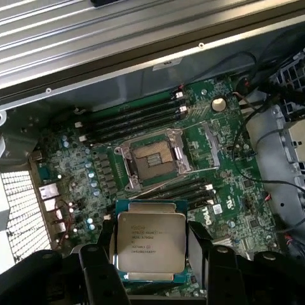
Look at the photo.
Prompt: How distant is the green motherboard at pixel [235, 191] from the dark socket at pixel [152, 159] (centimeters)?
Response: 13.1

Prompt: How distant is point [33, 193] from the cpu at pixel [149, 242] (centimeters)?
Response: 23.6

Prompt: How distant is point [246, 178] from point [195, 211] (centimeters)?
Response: 8.7

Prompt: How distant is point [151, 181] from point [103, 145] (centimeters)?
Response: 8.8

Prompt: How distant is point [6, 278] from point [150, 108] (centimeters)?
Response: 31.5

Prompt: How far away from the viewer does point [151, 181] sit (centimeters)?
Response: 36.6

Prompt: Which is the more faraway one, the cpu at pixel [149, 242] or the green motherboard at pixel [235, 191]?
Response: green motherboard

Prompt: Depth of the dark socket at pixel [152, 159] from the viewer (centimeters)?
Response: 36.7

